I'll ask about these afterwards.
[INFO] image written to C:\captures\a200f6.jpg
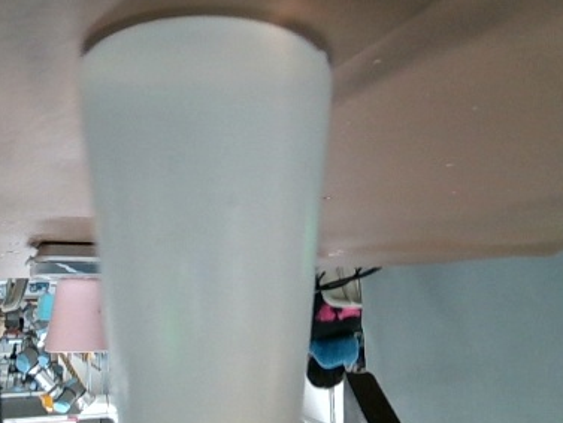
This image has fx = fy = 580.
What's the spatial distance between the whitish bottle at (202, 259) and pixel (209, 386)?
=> About 0.031 meters.
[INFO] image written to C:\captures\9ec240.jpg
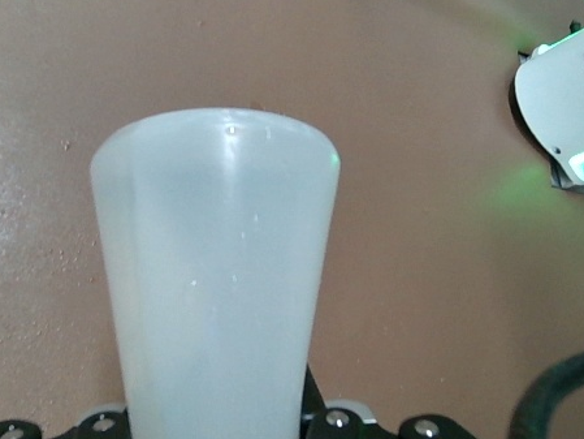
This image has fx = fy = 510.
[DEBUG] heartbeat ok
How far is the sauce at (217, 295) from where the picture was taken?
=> About 0.117 meters.
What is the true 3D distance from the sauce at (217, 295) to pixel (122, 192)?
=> About 0.036 meters.
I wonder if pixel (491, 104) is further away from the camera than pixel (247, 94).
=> Yes.
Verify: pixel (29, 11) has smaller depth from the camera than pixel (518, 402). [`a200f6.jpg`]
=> Yes.
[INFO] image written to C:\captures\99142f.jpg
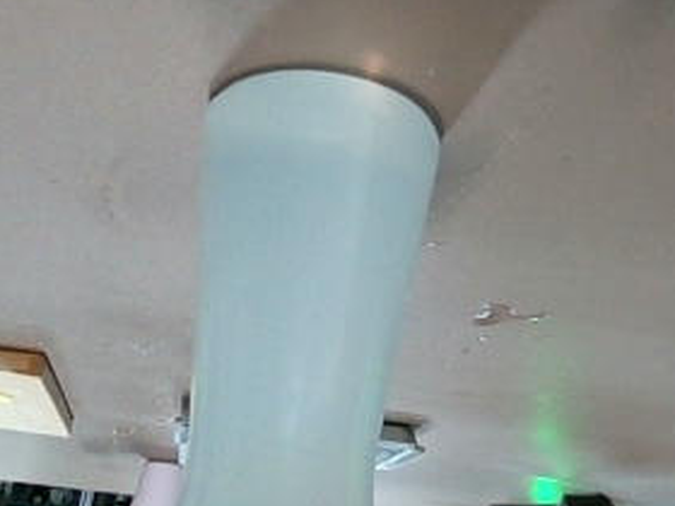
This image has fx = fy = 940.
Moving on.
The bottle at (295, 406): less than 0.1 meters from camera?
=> No.
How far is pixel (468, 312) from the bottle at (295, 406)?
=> About 0.240 meters.
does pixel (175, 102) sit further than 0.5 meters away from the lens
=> No.
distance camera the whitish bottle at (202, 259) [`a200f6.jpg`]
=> About 0.140 meters.
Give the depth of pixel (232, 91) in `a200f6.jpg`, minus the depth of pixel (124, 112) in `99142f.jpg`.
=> -0.149 meters.
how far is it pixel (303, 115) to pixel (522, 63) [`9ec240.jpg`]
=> About 0.349 meters.
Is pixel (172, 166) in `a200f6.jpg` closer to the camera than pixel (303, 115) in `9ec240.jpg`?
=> Yes.
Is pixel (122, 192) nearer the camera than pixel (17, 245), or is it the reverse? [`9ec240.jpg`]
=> Pixel (122, 192).
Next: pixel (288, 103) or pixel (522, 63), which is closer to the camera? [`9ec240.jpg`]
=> Pixel (288, 103).
